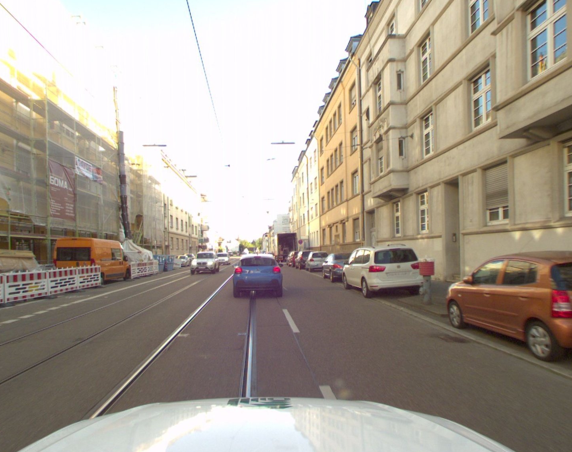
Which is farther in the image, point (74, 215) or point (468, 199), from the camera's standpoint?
point (74, 215)

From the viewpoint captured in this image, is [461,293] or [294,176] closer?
[461,293]

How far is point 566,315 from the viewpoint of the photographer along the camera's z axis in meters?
5.24

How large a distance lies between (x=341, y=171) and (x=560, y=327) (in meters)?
29.4

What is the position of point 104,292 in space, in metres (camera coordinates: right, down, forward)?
(-7.65, 2.74, 15.40)

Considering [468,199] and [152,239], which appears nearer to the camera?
[468,199]

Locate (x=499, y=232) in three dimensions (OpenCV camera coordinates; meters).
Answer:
(6.58, 0.23, 12.64)

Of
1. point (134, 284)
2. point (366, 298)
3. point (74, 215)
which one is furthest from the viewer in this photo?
point (74, 215)

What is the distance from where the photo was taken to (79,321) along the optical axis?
8.55m

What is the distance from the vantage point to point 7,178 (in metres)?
18.4

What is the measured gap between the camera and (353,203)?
3049cm

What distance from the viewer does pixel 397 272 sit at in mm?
12653

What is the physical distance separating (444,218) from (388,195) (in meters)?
6.19

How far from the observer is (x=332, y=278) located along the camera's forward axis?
19164 mm

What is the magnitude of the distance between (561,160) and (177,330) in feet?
33.4

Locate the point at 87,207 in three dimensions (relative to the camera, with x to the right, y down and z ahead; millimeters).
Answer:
(-13866, -1275, 25911)

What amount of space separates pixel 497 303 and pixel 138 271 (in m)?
24.6

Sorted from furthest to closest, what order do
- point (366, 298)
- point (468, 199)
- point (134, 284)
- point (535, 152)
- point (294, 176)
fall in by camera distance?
point (294, 176) > point (134, 284) > point (468, 199) > point (366, 298) > point (535, 152)

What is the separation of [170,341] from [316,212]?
43251 mm

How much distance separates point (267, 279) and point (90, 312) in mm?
5358

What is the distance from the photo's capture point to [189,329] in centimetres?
765

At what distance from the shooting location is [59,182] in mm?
20086

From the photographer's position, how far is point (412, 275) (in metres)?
12.7
